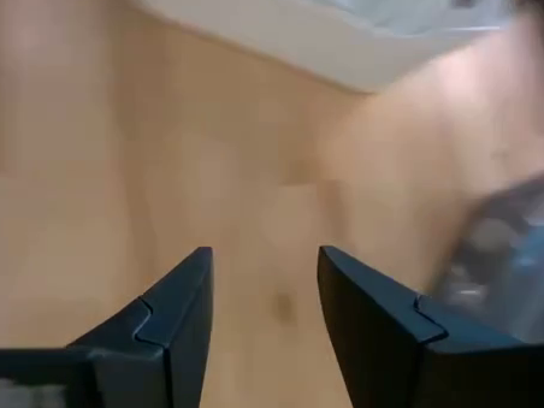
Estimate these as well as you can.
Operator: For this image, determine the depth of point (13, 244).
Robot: roughly 16.9cm
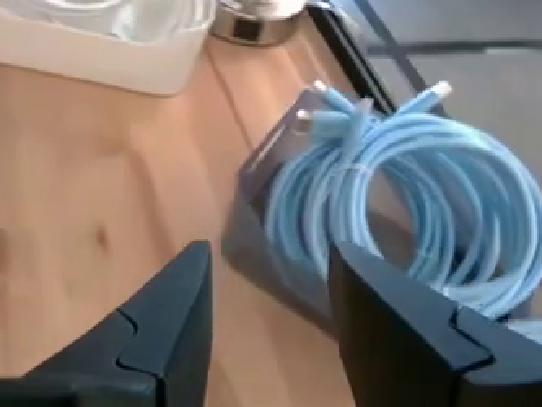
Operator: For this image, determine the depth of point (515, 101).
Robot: roughly 218.1cm
